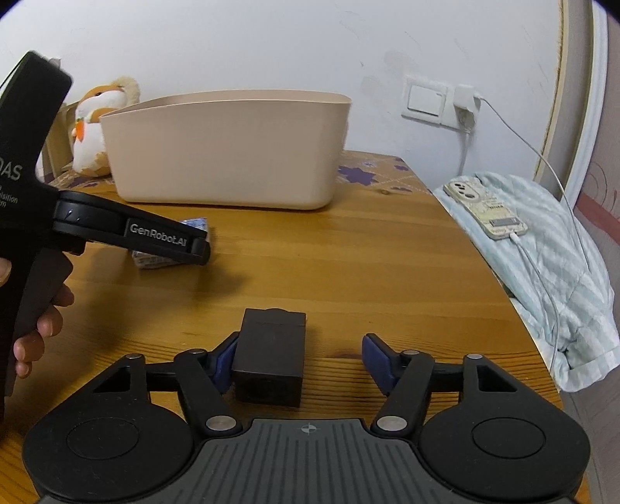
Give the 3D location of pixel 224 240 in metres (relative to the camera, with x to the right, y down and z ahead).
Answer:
(-0.076, -0.028, 0.258)

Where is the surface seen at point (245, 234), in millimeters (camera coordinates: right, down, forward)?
(-59, -35, 269)

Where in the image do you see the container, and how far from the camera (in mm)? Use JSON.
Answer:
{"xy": [229, 151], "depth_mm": 255}

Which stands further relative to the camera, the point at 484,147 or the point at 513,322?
the point at 484,147

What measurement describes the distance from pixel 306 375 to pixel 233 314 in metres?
0.066

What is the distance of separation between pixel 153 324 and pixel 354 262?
166 mm

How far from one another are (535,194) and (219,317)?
0.518 meters

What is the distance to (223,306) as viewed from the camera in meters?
0.195

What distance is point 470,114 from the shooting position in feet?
1.471

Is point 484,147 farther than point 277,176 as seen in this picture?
Yes

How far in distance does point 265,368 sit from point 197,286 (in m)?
0.122

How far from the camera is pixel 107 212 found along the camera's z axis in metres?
0.112

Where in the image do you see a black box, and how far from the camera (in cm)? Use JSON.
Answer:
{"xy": [271, 355], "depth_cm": 11.7}

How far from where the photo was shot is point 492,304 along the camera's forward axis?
0.211 m

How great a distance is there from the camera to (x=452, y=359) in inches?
6.63

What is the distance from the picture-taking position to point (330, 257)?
0.248 metres

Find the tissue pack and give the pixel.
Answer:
[151, 260]

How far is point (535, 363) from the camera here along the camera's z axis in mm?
161

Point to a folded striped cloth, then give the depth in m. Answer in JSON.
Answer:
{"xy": [543, 248], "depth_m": 0.298}

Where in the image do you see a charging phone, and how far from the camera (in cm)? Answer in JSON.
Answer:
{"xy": [484, 211], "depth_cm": 37.4}

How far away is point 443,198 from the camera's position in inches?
16.41

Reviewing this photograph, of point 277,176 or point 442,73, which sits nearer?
point 277,176
